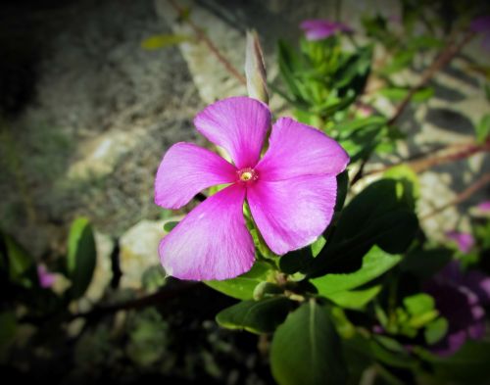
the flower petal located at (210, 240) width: 1.9cm.
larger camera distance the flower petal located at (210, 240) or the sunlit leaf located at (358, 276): The sunlit leaf.
